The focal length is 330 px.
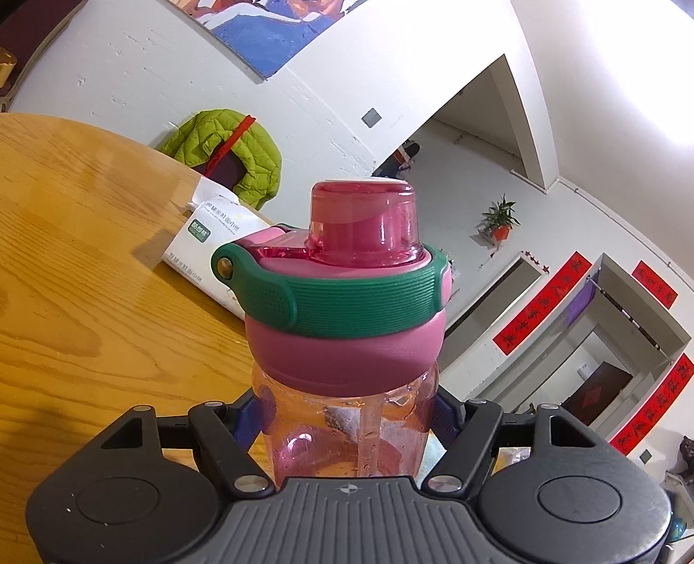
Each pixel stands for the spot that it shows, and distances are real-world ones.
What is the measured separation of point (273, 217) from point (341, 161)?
1.551 feet

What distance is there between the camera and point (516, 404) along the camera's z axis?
3354 millimetres

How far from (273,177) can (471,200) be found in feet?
8.066

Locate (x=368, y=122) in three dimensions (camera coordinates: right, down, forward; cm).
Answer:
(11.4, -86.9, 165.0)

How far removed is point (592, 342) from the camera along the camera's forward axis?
3.145 metres

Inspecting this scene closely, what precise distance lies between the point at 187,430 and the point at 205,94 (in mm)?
1504

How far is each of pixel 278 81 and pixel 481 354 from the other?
8.120 ft

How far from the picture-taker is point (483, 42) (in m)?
1.551

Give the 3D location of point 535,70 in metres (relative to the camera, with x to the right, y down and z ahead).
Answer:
(1.410, -1.646, 1.834)

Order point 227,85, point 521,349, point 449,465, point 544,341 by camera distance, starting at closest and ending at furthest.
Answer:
point 449,465 < point 227,85 < point 521,349 < point 544,341

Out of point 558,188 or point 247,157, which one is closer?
point 247,157

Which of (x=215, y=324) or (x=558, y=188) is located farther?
(x=558, y=188)

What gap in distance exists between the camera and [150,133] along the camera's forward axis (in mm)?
1153

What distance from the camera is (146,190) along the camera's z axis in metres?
0.362

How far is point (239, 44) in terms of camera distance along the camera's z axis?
1093mm

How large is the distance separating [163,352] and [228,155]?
1236 mm

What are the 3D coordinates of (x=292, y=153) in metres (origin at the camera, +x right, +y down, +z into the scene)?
(-0.271, -0.646, 1.560)

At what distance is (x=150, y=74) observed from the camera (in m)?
0.996

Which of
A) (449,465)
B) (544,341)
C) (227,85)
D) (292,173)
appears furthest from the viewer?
(544,341)

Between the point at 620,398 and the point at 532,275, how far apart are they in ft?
6.483

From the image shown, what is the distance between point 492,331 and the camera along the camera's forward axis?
2612mm

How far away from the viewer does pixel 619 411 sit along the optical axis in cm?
249.9

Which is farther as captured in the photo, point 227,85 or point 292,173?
point 292,173
